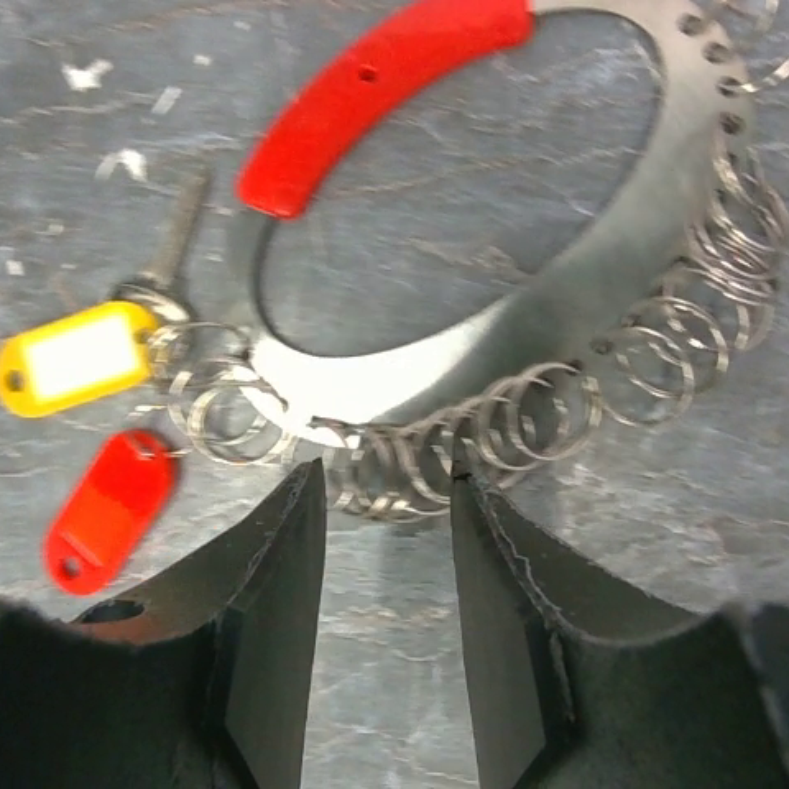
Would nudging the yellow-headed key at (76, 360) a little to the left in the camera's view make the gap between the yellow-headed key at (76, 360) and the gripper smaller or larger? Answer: larger
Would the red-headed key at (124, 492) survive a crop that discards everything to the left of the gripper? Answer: no
